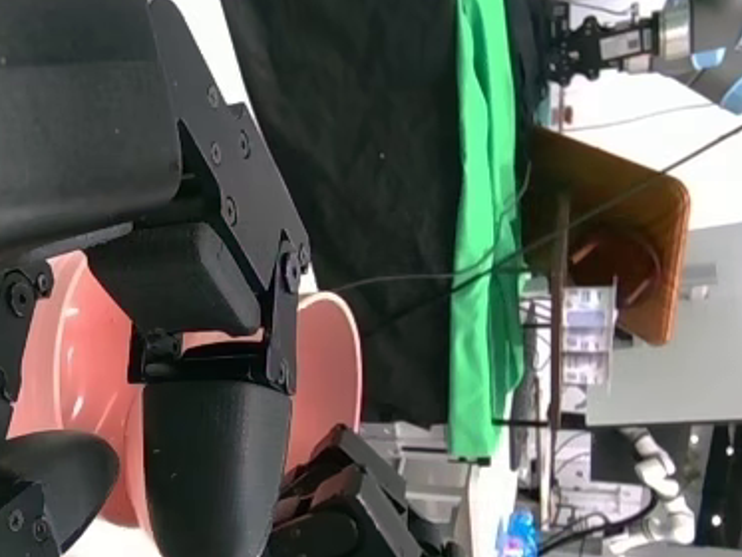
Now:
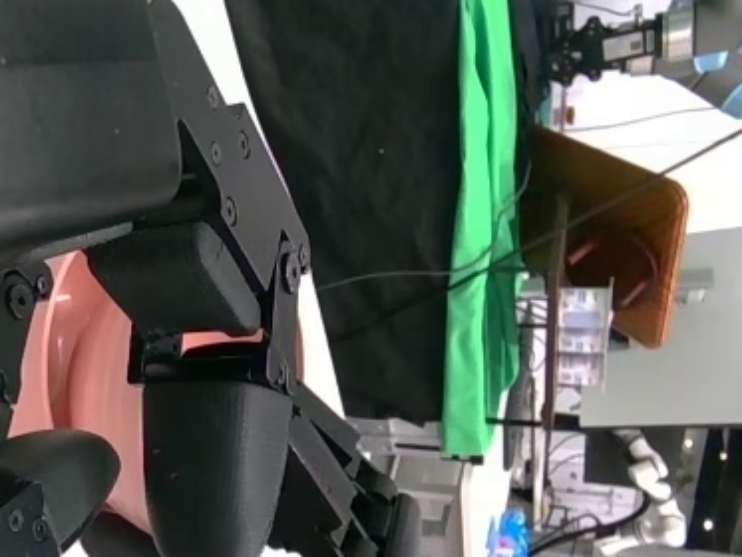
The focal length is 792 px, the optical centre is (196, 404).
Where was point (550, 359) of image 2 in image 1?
[554, 358]
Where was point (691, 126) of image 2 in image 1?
[690, 123]
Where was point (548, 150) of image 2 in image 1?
[547, 150]
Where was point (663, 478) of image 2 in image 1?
[670, 475]
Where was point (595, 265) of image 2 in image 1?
[598, 264]
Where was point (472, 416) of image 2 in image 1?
[478, 418]
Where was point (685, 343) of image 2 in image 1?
[690, 339]
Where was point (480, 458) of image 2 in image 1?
[487, 459]
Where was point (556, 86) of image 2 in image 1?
[553, 86]
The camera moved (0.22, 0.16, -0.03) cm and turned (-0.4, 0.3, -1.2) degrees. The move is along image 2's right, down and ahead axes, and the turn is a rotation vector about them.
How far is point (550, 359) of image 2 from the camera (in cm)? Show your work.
Match in image 1: (554, 358)
Lens distortion: small
Without the rotation = (554, 358) rotated by (0.4, -0.3, 1.2) degrees = (550, 360)
Shift in y = 360 − 359 = 1 px, too small to triangulate
Depth ≈ 100.2 cm
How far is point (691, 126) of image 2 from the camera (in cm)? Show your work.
Match in image 1: (690, 123)
Lens distortion: small
Without the rotation = (690, 123) rotated by (0.4, -0.3, 1.2) degrees = (691, 128)
Shift in y = 128 − 126 = 2 px, too small to triangulate
Depth ≈ 177.3 cm
